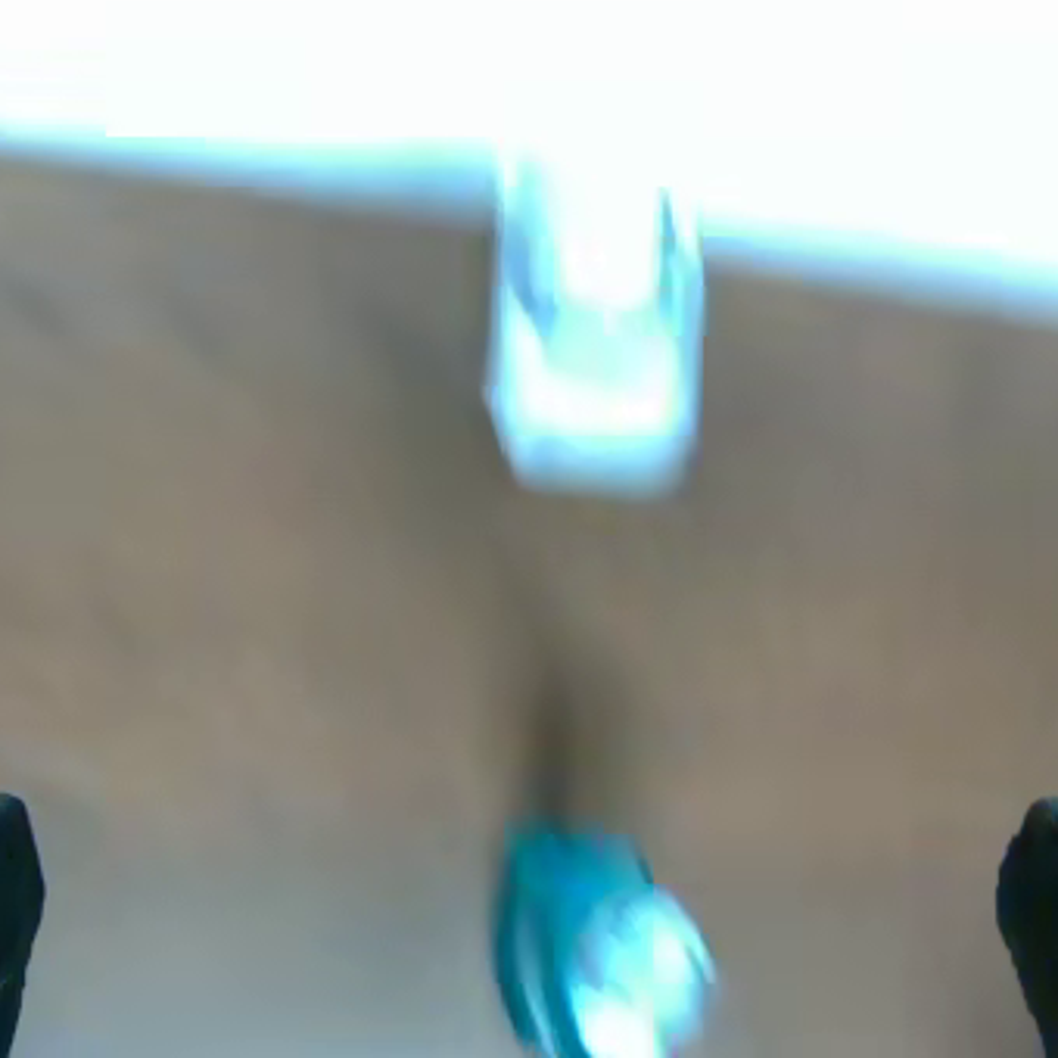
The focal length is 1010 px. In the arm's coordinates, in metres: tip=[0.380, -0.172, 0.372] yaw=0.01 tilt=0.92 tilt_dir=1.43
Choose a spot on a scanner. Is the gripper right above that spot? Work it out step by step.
Scanner: pixel (589, 325)
Going straight down, the gripper lands at: (333, 954)
Gap right in the image ≈ 0.095 m
Gap up in the image ≈ 0.276 m
Image right, in the arm's axes = (cos(yaw), sin(yaw)) = (cos(0.01), sin(0.01)) = (1.000, 0.010)
Image up, in the arm's axes = (-sin(yaw), cos(yaw)) = (-0.010, 1.000)
Move = gap right · image right + gap up · image up = 0.095 · (1.000, 0.010) + 0.276 · (-0.010, 1.000) = (0.092, 0.277) m
New position = tip + move = (0.380, -0.172) + (0.092, 0.277) = (0.472, 0.105) m
Length of the move = √(0.092² + 0.277²) = 0.292 m
Lined up (within 0.02 m)? 0.292 ≥ 0.02, so no
